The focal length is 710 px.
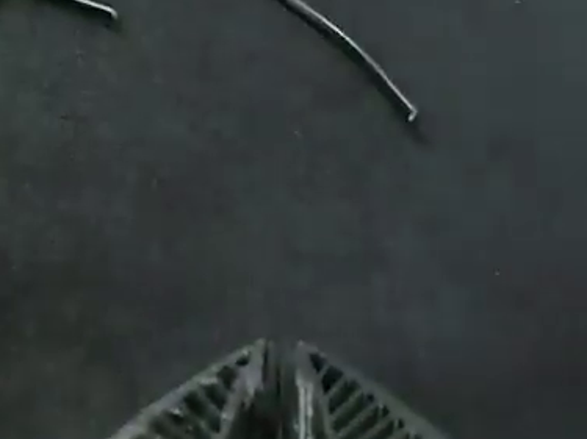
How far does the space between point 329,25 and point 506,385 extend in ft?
0.436

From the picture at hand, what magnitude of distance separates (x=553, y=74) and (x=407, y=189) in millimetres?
78

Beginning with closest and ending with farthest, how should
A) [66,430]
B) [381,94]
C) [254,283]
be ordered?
[66,430]
[254,283]
[381,94]

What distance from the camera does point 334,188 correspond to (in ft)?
0.711

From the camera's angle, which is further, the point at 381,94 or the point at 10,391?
the point at 381,94

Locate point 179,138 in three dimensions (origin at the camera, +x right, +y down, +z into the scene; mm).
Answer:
(-34, -25, 218)

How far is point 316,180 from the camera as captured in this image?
8.56 inches

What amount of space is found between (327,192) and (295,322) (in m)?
0.043

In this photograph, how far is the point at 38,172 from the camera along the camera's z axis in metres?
0.207

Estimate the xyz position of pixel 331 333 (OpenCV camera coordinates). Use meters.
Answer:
(0.010, 0.032, 0.197)

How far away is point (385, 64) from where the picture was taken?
0.244 metres

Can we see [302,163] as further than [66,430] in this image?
Yes

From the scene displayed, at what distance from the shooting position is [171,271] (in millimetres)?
198

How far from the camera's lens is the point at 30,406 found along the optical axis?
0.576 ft

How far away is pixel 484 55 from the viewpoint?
0.252m

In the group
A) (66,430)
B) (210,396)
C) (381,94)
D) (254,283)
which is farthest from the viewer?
(381,94)

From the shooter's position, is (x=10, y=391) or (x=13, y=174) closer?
(x=10, y=391)

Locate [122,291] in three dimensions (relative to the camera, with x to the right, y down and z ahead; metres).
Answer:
(-0.046, 0.019, 0.193)

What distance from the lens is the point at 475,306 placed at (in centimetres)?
20.7

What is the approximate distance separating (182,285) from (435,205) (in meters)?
0.081

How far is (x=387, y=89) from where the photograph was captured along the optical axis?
23.8cm

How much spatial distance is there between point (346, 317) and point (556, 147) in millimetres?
97

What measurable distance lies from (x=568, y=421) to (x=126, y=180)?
0.143 meters
